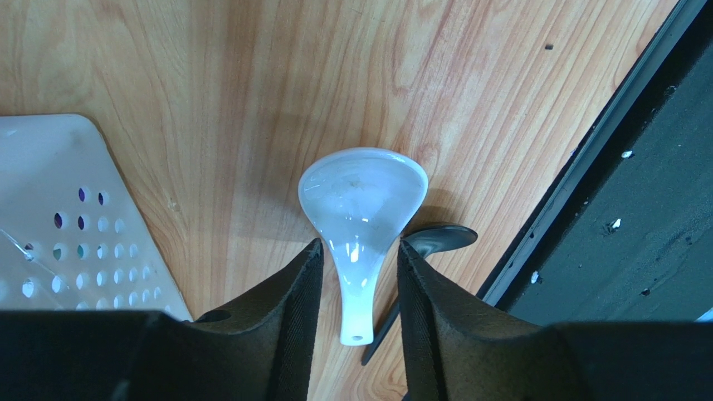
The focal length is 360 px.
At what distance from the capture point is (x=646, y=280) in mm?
185

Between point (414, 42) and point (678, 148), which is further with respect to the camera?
point (678, 148)

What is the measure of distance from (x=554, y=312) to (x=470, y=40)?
0.526 ft

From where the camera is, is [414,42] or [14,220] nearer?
[14,220]

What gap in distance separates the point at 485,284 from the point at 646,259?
7.9 cm

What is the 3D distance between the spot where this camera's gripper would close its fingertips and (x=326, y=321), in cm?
6.4

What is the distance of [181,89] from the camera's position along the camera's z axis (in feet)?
0.367

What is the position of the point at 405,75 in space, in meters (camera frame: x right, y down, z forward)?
(0.014, -0.041, 0.115)

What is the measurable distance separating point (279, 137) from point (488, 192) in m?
0.085

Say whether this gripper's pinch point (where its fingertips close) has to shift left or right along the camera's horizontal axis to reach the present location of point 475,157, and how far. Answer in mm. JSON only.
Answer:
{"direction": "right", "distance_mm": 44}

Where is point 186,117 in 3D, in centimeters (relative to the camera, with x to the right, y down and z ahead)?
(-5.7, -2.8, 11.7)

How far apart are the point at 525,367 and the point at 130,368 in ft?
0.133

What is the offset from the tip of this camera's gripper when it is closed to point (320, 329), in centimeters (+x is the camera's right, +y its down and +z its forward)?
(-2.2, 5.0, 4.7)

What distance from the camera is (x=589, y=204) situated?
155 mm

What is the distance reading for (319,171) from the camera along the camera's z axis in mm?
127

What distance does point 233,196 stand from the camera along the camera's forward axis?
0.138m

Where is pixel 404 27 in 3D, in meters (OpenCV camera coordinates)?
(0.013, -0.052, 0.106)

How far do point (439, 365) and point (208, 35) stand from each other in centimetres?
10.5

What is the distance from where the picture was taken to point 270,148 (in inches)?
5.01

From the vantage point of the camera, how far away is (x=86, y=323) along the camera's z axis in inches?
1.29

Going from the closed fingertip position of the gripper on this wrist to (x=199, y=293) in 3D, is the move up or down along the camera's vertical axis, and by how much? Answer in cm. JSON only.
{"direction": "down", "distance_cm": 2.3}

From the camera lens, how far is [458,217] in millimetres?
155

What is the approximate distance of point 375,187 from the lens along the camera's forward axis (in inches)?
5.09

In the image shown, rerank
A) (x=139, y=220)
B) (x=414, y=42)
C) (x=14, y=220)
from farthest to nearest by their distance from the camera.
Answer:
(x=139, y=220) > (x=414, y=42) > (x=14, y=220)

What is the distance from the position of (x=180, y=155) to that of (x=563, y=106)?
13.6 cm

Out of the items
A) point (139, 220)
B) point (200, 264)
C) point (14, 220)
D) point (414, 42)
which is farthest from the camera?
point (200, 264)
